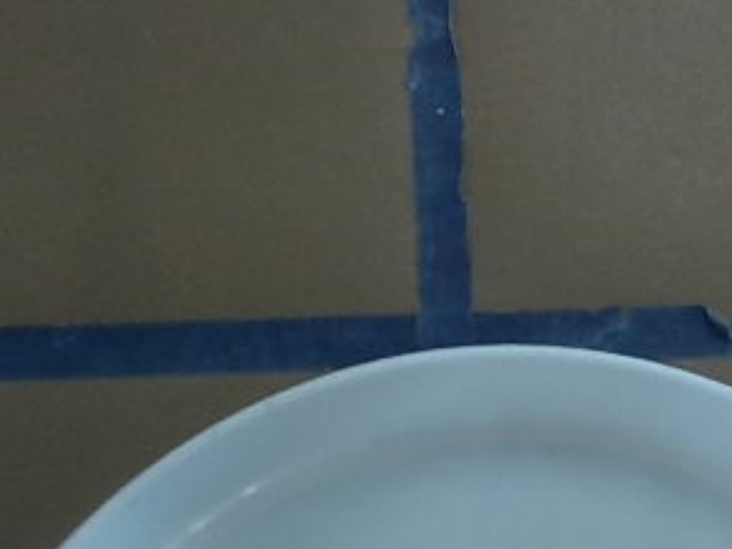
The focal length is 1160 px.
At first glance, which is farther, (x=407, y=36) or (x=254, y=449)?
(x=407, y=36)

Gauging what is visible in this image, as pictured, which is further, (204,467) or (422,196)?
(422,196)

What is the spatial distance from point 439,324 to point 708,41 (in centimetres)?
7.6

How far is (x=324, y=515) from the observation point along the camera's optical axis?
194 mm

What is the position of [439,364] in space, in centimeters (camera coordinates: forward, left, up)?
(19.0, -1.2, -1.5)

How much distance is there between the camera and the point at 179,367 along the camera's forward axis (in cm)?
21.0

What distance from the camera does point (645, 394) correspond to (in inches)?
7.44

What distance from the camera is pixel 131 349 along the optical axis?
0.694 ft

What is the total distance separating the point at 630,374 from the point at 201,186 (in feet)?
0.283

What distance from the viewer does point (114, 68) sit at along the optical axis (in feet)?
0.739

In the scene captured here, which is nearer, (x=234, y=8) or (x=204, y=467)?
(x=204, y=467)

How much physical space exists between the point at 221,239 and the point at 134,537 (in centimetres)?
5.7

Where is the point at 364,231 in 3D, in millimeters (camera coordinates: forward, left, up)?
(215, 0, 8)

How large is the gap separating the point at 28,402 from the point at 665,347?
0.375 feet

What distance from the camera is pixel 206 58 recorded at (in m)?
0.225

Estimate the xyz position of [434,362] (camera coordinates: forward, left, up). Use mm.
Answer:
(190, -11, -14)

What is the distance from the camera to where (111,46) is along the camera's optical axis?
226 mm

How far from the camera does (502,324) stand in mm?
209

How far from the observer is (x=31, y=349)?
8.36 inches

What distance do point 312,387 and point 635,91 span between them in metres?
0.086
